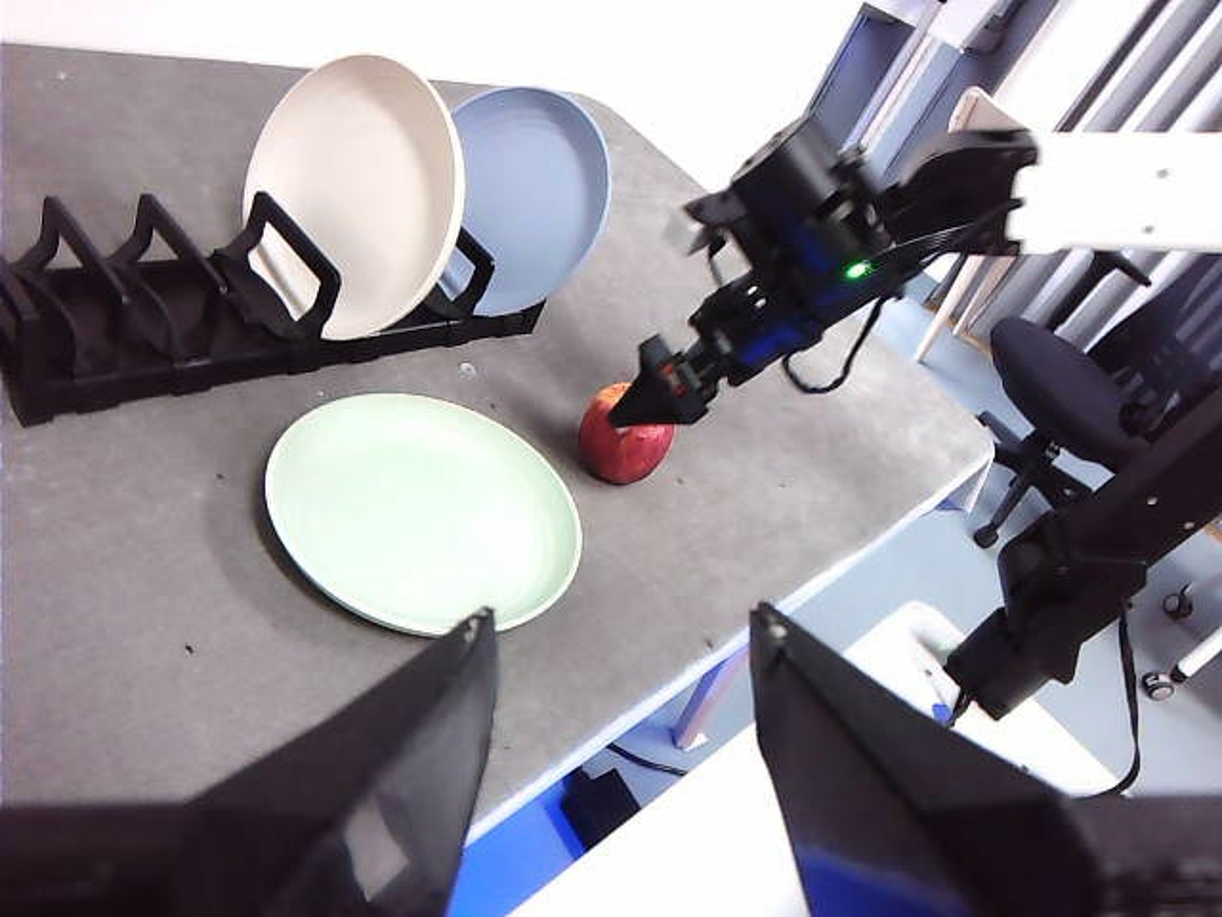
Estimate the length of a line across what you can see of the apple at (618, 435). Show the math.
Physical size ≈ 6.7 cm
Opposite edges: (588, 408), (653, 467)
Size in pixels = sqrt((653 - 588)^2 + (467 - 408)^2) = 88 px
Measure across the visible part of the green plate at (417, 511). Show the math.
Physical size ≈ 19.8 cm
Opposite edges: (272, 456), (572, 576)
Size in pixels = sqrt((572 - 272)^2 + (576 - 456)^2) = 323 px
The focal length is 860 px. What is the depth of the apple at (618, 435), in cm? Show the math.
Depth = focal length * physical size / size in pixels = 860 * 6.7 / 88 = 65.5 cm
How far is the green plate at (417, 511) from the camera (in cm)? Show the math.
Depth = focal length * physical size / size in pixels = 860 * 19.8 / 323 = 52.7 cm
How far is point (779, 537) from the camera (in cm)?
72.0
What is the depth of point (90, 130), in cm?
70.5
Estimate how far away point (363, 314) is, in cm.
61.5
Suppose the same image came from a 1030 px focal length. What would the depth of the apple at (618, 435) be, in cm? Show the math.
Depth = focal length * physical size / size in pixels = 1030 * 6.7 / 88 = 78.4 cm
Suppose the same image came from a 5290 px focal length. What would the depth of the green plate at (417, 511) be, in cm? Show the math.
Depth = focal length * physical size / size in pixels = 5290 * 19.8 / 323 = 324.3 cm
